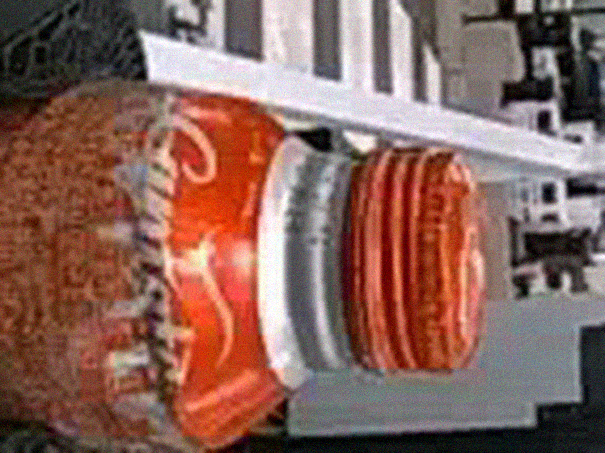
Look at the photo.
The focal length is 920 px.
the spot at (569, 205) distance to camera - 807 centimetres.
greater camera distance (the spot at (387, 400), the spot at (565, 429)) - The spot at (387, 400).
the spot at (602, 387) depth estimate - 137 centimetres.
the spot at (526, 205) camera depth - 821 centimetres.
